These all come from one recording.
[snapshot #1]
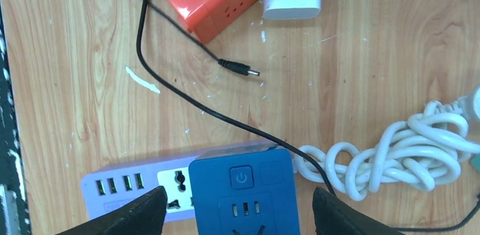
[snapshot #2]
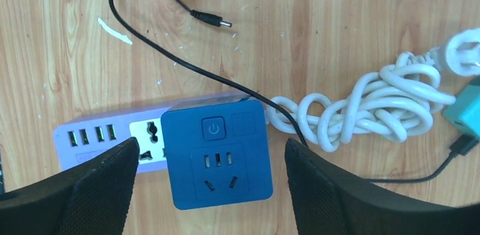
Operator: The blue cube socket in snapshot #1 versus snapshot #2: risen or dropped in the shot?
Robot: Dropped.
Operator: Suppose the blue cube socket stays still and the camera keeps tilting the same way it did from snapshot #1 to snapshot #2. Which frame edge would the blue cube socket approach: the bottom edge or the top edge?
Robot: The top edge.
